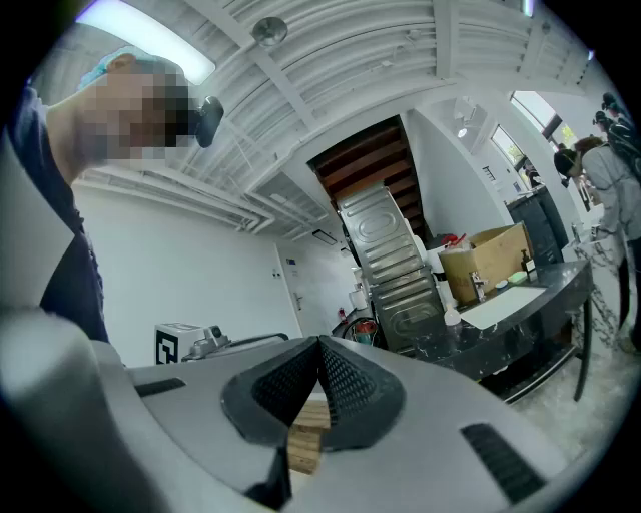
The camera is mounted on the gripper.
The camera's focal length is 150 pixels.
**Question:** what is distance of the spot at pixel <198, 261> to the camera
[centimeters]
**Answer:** roughly 139.9 centimeters

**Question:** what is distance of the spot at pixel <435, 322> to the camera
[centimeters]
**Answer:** roughly 69.4 centimeters

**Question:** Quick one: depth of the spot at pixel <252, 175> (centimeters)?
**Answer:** roughly 171.0 centimeters

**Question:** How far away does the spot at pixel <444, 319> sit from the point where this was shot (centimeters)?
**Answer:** roughly 66.2 centimeters

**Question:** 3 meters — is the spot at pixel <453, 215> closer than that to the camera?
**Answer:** yes

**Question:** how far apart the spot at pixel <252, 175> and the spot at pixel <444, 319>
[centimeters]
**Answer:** roughly 234.6 centimeters

